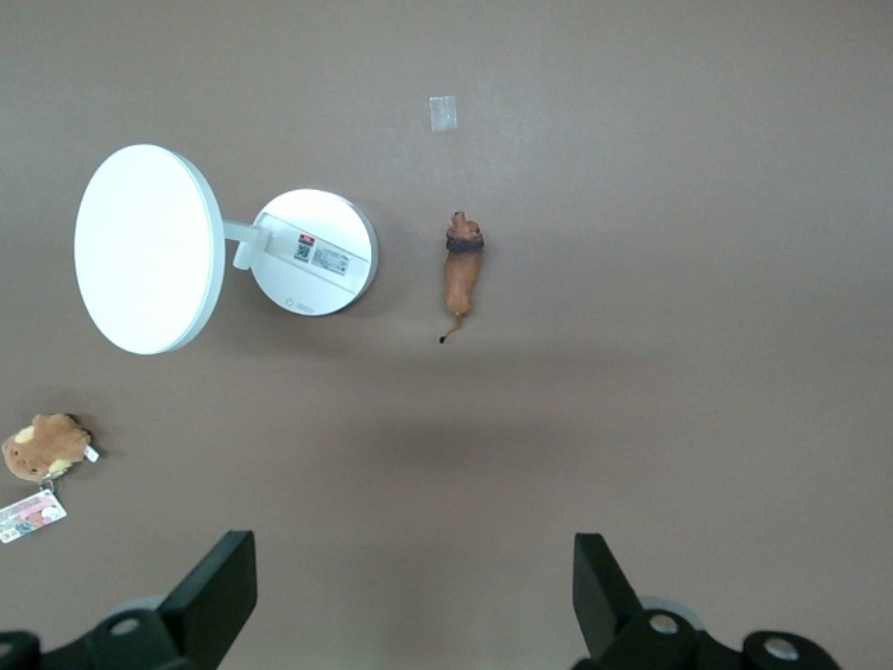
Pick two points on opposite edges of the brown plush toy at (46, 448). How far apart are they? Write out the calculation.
Actual size ≈ 5.8 cm
Edge pixels: (29, 426), (65, 471)
Apparent size = √((65 - 29)² + (471 - 426)²) = 58 px
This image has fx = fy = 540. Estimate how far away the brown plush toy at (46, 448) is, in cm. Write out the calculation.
Distance = focal length × actual size / apparent size = 540 × 5.8 / 58 = 54.0 cm
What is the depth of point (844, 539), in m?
0.57
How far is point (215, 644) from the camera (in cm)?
12.6
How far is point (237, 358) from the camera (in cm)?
56.3
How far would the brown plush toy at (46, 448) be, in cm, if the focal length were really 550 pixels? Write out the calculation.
Distance = focal length × actual size / apparent size = 550 × 5.8 / 58 = 55.0 cm
